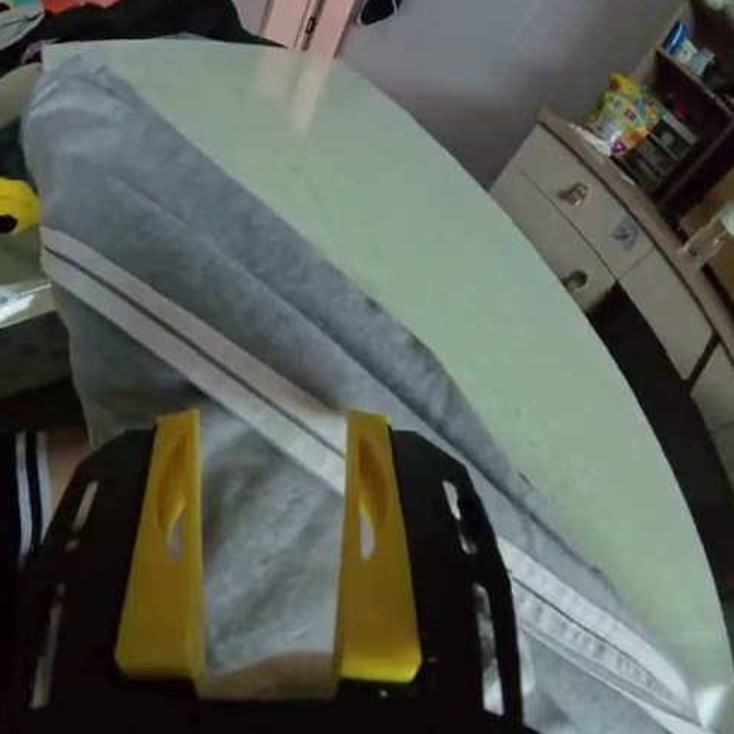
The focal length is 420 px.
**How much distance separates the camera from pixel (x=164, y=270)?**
Estimated at 21.4cm.

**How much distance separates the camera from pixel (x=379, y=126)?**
Estimated at 45.5cm.

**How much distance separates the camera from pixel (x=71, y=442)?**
Estimated at 33.9cm.

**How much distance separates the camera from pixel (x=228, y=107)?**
Estimated at 35.0cm.

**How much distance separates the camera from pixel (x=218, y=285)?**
Estimated at 22.1cm.

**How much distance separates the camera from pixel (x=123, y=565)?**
Estimated at 6.1cm.

